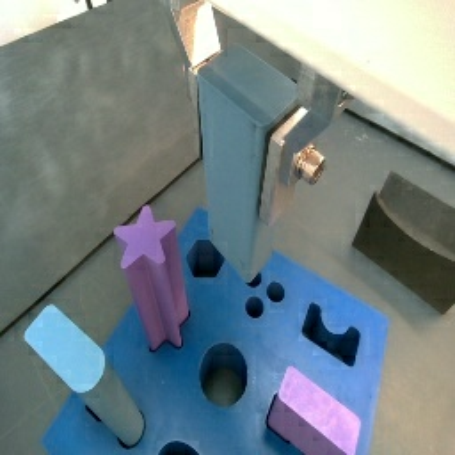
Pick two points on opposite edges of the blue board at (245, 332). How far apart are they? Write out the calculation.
Actual span ≈ 26.3 cm
Endpoints: (114, 332), (386, 332)
Span in the image = 386 − 114 = 272 px
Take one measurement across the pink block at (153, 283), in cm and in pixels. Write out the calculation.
Actual span ≈ 10.3 cm
Endpoints: (141, 211), (163, 340)
Span in the image = √((163 − 141)² + (340 − 211)²) = 131 px
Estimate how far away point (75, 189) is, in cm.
35.8
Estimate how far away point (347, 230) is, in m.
0.40
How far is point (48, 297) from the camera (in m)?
0.34
